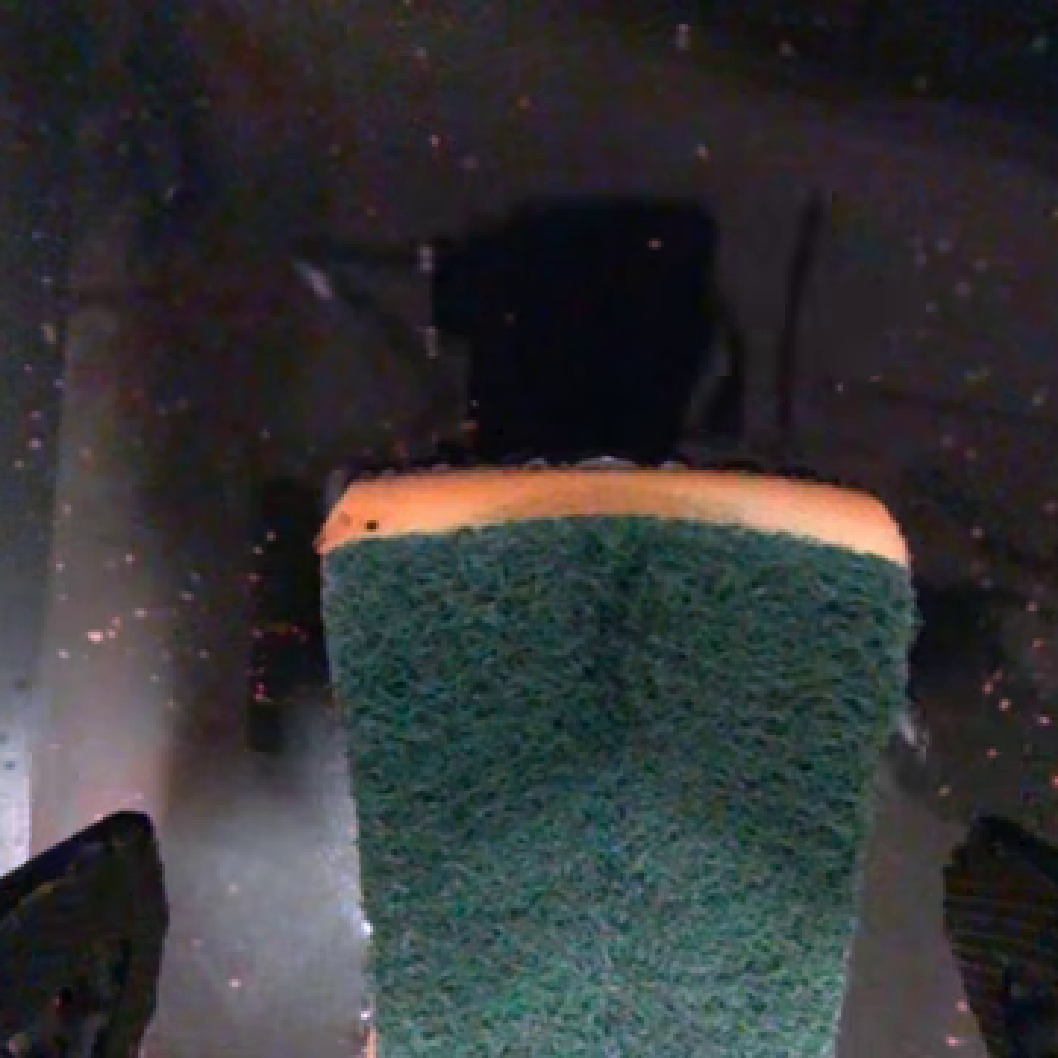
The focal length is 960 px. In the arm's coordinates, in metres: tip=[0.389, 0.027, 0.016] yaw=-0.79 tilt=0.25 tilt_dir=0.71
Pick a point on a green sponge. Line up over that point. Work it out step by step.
Green sponge: at (624, 739)
Going straight down, the gripper lands at: (545, 868)
Offset right in the picture ~ 0.007 m
Offset up in the picture ~ 0.016 m
Picture right, in the arm's axes = (cos(yaw), sin(yaw)) = (cos(-0.79), sin(-0.79)) = (0.704, -0.710)
Picture up, in the arm's axes = (-sin(yaw), cos(yaw)) = (0.710, 0.704)
Move = offset right * picture right + offset up * picture up = 0.007 * (0.704, -0.710) + 0.016 * (0.710, 0.704) = (0.016, 0.006) m
Target = tip + move = (0.389, 0.027) + (0.016, 0.006) = (0.405, 0.033) m
Distance to move = sqrt(0.016**2 + 0.006**2) = 0.017 m
Lined up before moving (within 0.02 m)? 0.017 < 0.02, so yes
